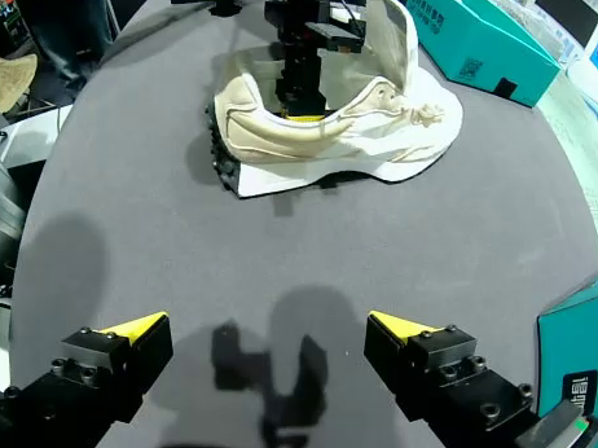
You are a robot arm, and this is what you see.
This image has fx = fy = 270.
Q1. Please report the distance between the lens and the point at 348,431.
A1. 0.176 metres

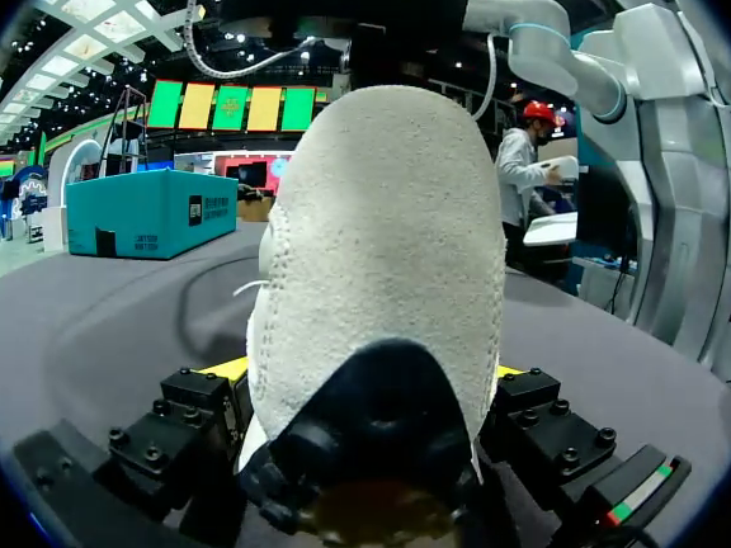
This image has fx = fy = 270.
Q2. Please report the distance between the lens and the point at 201,117.
A2. 3.993 metres

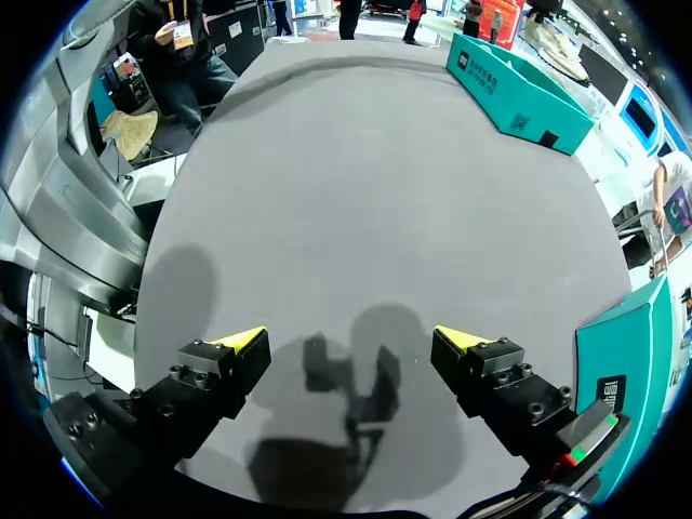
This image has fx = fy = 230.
Q3. Please report the distance between the lens and the point at 415,308.
A3. 0.219 metres

